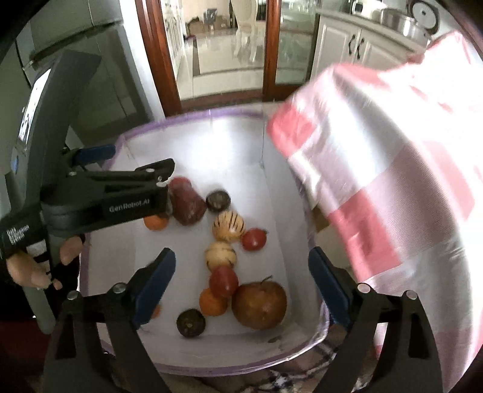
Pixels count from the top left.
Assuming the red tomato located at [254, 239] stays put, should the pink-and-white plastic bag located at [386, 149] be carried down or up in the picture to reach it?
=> down
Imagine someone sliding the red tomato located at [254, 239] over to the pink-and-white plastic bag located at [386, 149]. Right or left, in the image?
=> right
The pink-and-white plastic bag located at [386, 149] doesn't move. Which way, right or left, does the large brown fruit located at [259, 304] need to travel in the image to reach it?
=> right
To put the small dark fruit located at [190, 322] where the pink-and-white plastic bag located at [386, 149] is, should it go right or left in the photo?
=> right
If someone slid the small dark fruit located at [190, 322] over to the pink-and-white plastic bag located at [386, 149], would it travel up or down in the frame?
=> up
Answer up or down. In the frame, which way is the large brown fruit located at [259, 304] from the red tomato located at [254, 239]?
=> down
